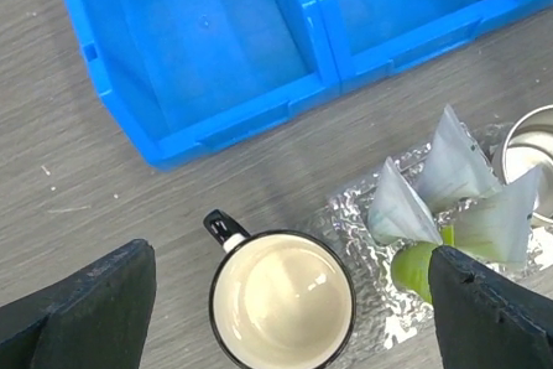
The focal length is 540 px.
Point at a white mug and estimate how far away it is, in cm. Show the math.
Location: (282, 289)
Endpoints: (209, 297), (353, 289)
Size in the image = sqrt((353 - 209)^2 + (297 - 289)^2) = 144 px
Actual size: about 8.6 cm
Depth = focal length * actual size / size in the image = 540 * 8.6 / 144 = 32.2 cm
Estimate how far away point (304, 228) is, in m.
0.424
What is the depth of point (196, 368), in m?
0.414
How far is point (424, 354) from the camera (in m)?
0.402
